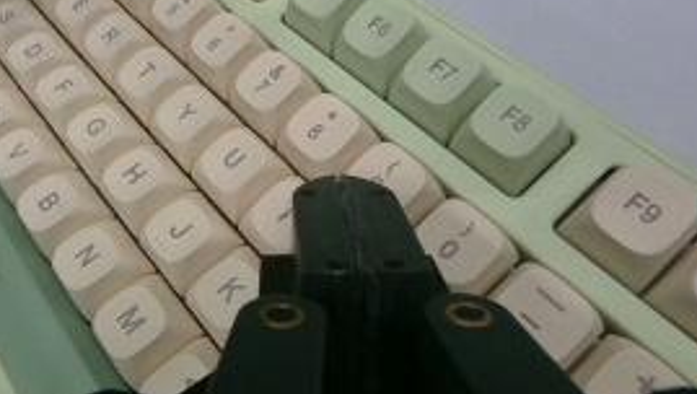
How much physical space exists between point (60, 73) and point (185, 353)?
8.6 centimetres

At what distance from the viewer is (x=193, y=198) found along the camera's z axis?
12.3 cm

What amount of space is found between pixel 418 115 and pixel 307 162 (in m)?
0.027

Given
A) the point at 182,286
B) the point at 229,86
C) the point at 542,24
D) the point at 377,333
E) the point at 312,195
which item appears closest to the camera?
the point at 377,333

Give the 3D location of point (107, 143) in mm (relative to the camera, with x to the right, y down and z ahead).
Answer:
(-58, -13, 131)

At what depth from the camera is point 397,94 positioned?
0.129 meters

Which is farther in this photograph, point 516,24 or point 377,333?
point 516,24

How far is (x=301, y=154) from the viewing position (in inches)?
4.81

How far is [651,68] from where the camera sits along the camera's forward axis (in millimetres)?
168

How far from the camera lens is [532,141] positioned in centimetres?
11.5

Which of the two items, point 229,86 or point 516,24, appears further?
point 516,24

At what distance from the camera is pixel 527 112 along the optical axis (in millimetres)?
117

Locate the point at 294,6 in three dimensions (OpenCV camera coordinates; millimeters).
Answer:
(-14, -48, 141)

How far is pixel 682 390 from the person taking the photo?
2.40 inches

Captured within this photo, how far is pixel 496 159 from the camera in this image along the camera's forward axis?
4.60 inches

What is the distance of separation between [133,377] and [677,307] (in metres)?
0.099

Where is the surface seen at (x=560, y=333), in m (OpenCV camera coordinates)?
(0.036, 0.023, 0.100)

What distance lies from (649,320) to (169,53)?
0.409 ft

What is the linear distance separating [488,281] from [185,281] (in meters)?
0.060

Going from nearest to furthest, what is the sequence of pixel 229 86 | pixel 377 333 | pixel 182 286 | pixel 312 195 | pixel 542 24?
pixel 377 333 < pixel 312 195 < pixel 182 286 < pixel 229 86 < pixel 542 24

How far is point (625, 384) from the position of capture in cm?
9.5

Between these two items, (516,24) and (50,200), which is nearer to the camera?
(50,200)

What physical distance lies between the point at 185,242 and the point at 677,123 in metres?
0.132
